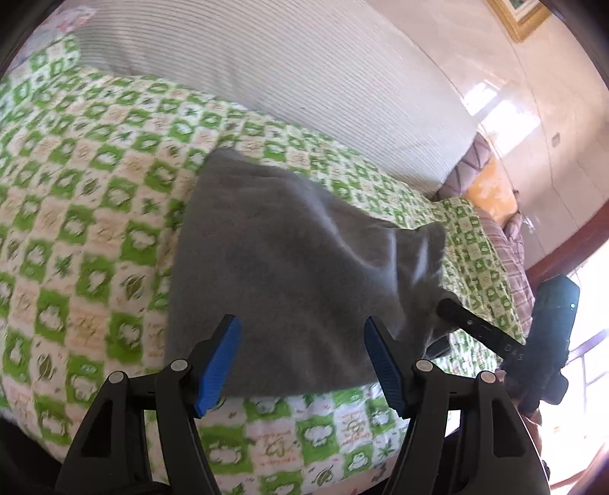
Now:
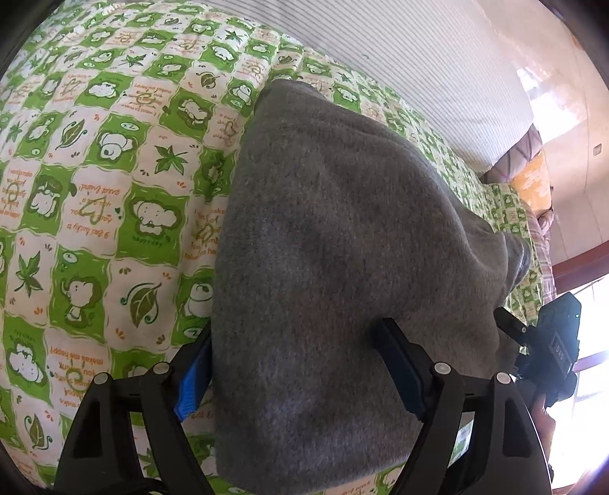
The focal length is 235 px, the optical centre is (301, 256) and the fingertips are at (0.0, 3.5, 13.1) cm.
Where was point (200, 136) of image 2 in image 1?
[169, 191]
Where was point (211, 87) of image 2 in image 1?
[175, 156]
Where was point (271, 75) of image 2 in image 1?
[218, 141]
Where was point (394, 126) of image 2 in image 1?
[316, 167]
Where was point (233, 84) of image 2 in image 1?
[191, 153]
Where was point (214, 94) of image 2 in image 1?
[177, 161]
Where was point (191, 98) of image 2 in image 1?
[163, 166]
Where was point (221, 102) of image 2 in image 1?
[182, 167]
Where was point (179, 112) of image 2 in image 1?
[155, 175]
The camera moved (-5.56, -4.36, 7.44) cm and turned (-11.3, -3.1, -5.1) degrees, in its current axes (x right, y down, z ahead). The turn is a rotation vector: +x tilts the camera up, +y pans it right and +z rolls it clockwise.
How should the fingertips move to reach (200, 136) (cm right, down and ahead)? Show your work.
In image 1: (169, 191)
Lens distortion: too large to triangulate
Estimated depth ≈ 13.5 cm
Right of the camera ≈ -7.0 cm
Down from the camera ≈ -8.2 cm
From the fingertips = (right, down, depth) - fingertips = (-7.0, -8.2, 13.5) - (0.0, 3.5, 13.1) = (-7.0, -11.7, 0.4) cm
Between the fingers? no
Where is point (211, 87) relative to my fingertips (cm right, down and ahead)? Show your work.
In image 1: (175, 156)
Lens distortion: too large to triangulate
Estimated depth ≈ 14.4 cm
Right of the camera ≈ -7.4 cm
Down from the camera ≈ -13.8 cm
From the fingertips = (right, down, depth) - fingertips = (-7.4, -13.8, 14.4) - (0.0, 3.5, 13.1) = (-7.4, -17.3, 1.3) cm
Between the fingers? no
